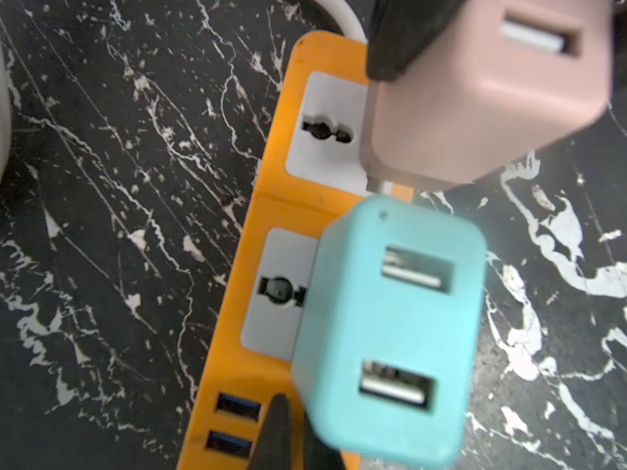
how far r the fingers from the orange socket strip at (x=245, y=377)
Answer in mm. 21
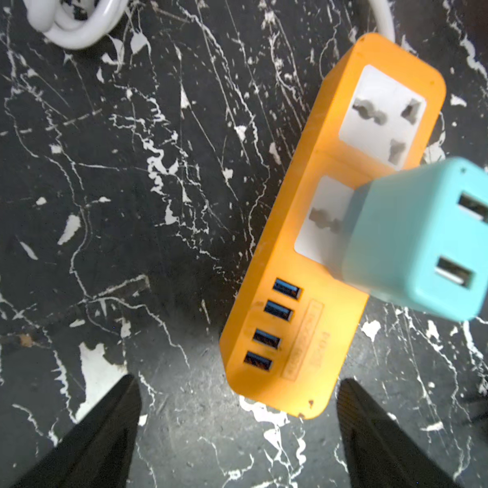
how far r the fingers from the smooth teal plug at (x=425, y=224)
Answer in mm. 76
